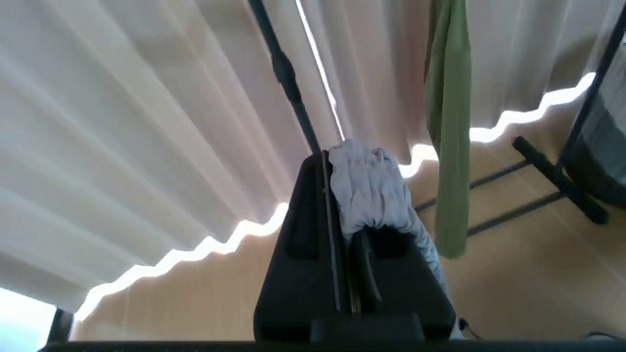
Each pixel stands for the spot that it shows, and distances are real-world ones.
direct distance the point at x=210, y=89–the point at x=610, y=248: 46 inches
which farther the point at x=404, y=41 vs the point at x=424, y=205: The point at x=424, y=205
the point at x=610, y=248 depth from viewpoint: 35 inches
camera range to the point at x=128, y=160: 33 inches
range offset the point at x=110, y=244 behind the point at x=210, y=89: 13 inches
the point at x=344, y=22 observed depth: 29 inches
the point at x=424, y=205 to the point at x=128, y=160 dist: 37 inches
